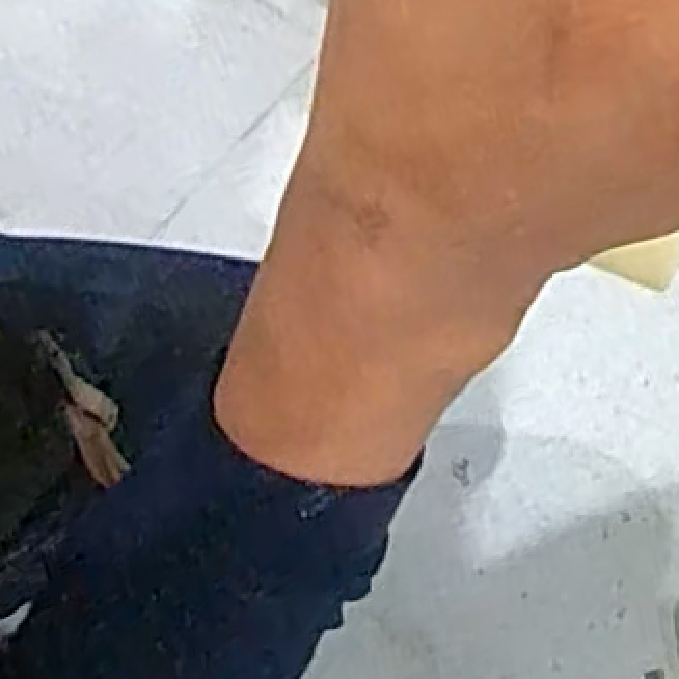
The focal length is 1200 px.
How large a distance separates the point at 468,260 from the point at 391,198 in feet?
0.072

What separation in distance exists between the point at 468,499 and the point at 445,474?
0.024 metres

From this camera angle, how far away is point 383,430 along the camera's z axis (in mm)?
282

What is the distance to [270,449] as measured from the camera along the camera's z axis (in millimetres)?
282

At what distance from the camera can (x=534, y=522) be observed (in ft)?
2.689

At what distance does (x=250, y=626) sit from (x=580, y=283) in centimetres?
56.3

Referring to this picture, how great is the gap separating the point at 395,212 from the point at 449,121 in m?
0.027

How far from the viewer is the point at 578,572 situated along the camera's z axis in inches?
31.53

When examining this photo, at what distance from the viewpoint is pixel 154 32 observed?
102.3cm

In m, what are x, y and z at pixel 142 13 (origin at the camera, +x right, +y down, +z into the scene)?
(-0.158, -0.262, 1.033)

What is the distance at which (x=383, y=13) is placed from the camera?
8.10 inches

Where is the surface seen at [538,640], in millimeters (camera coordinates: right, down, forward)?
(134, 203, 785)

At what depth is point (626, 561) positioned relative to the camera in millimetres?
799

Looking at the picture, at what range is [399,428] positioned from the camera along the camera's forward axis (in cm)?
28.3

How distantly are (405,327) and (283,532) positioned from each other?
159 mm

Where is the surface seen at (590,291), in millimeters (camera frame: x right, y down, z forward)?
(186, -35, 883)

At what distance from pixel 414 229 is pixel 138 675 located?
211 millimetres

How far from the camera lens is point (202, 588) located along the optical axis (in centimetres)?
39.3
